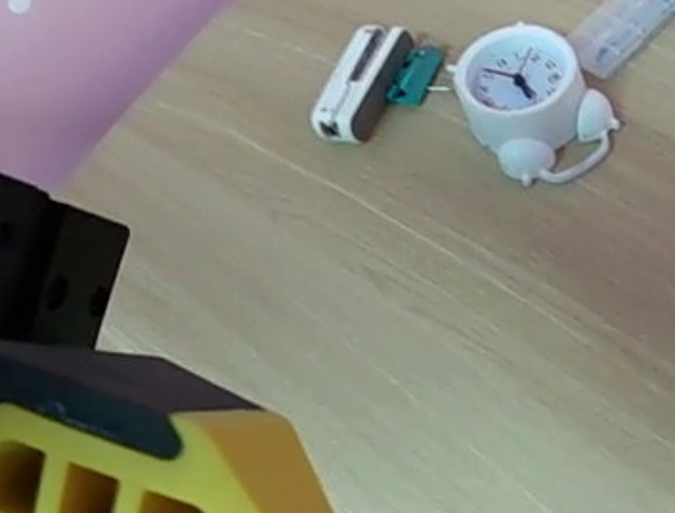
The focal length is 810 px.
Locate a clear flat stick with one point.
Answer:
(641, 6)

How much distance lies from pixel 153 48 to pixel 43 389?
77.1 centimetres

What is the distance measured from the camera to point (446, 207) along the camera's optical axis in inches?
20.88

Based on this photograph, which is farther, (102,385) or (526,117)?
(526,117)

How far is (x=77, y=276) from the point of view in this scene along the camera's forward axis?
0.152 m

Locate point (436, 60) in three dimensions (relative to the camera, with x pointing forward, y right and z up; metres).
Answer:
(0.596, 0.075, 0.150)

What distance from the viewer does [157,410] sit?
0.329 feet

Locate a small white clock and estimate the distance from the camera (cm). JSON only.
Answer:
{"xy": [519, 85], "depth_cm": 52.2}

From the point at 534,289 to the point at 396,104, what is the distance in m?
0.196

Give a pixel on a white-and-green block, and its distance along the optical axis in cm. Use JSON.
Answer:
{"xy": [370, 85], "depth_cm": 58.4}

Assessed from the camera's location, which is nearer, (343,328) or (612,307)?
(612,307)

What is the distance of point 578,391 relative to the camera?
429mm

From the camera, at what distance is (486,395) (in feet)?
1.478

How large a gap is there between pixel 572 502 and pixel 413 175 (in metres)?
0.252

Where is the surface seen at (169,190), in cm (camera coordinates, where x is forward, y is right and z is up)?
(65.9, -13.8, 5.6)

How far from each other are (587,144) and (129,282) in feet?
1.178

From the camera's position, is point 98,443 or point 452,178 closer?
point 98,443

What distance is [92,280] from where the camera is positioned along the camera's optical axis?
0.156 metres

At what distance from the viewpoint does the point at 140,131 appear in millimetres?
719

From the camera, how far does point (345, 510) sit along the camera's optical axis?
44.9cm
